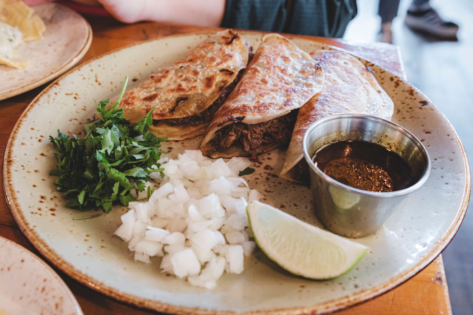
[request] Can you see whether the stainless steel cup @ x=349, y=199 or the folded tortilla @ x=335, y=100 is farther from the camera? Answer in JSON.
[reply] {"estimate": "folded tortilla"}
[request] Can you see whether the surface at x=415, y=208 or the surface at x=317, y=235 is farther from the camera? Answer in JSON.
[reply] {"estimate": "surface at x=415, y=208"}
[request] Can you see whether the surface at x=181, y=198 or the lime wedge @ x=302, y=244 is farther from the camera? Answer in JSON.
[reply] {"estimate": "surface at x=181, y=198"}
[request] Camera distance of the surface at x=261, y=231, in mm? Answer in JSON.
[reply] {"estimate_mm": 202}
